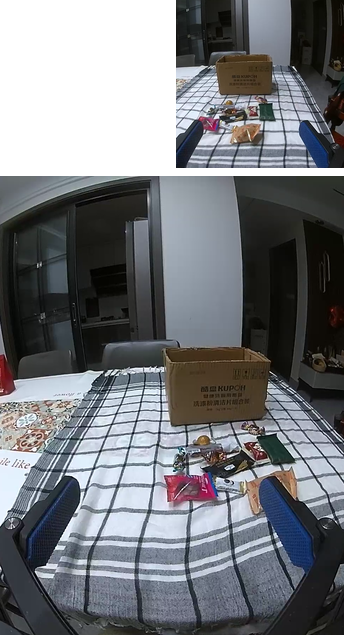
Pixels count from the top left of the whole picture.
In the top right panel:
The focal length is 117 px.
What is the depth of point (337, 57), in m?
2.035
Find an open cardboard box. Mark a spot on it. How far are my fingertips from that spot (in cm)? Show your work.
Where the fingertips would meet: at (252, 118), depth ≈ 12.9 cm
Open cardboard box: at (245, 76), depth ≈ 47.7 cm
Ahead = object depth - fingertip depth = 47.7 - 12.9 = 34.8 cm
Right of the fingertips ≈ -2.6 cm
Down from the fingertips ≈ -7.3 cm
Distance = √(ahead² + right² + down²) = √(34.8² + (-2.6)² + (-7.3)²) = 35.7 cm
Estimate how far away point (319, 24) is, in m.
2.487
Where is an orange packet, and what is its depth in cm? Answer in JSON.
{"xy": [245, 133], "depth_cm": 28.1}
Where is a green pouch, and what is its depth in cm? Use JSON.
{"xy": [266, 111], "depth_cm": 39.4}
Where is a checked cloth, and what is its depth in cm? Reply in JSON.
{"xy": [249, 154], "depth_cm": 25.4}
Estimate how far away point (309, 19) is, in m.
2.949
